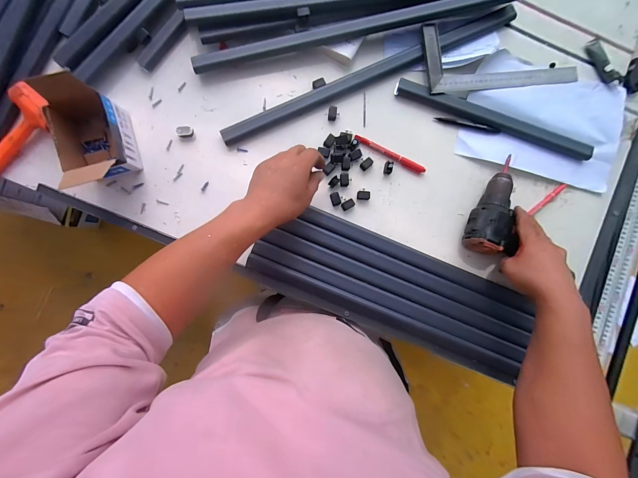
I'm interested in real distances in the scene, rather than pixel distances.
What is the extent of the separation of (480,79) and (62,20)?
72.1cm

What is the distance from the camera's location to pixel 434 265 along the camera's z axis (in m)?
0.517

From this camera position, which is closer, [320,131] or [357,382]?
[357,382]

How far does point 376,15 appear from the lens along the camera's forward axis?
1.622 feet

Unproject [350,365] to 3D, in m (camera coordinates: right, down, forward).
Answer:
(0.039, 0.158, 0.356)

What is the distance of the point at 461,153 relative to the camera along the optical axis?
530mm

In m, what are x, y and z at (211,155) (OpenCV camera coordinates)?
(-0.187, -0.146, 0.499)

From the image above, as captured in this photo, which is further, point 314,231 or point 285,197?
point 314,231

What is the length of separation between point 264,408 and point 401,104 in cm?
51.1

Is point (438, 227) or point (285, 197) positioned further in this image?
point (438, 227)

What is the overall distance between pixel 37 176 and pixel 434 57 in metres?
0.705

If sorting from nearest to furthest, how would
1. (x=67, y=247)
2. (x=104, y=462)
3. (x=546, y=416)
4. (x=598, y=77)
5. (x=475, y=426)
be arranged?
(x=104, y=462)
(x=546, y=416)
(x=598, y=77)
(x=475, y=426)
(x=67, y=247)

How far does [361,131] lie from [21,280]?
2010 millimetres

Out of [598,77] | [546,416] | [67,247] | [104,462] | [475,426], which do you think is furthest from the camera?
[67,247]

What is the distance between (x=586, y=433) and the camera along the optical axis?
0.973ft

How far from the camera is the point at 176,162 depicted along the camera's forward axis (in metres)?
0.497

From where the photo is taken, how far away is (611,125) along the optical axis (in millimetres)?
529

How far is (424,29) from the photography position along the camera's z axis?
498 mm

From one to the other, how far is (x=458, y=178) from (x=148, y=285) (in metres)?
0.522

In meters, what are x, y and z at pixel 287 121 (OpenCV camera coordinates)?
(-0.056, -0.210, 0.507)

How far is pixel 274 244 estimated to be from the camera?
1.612 feet

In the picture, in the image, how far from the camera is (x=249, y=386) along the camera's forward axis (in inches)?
10.48

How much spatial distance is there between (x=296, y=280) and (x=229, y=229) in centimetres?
18.9
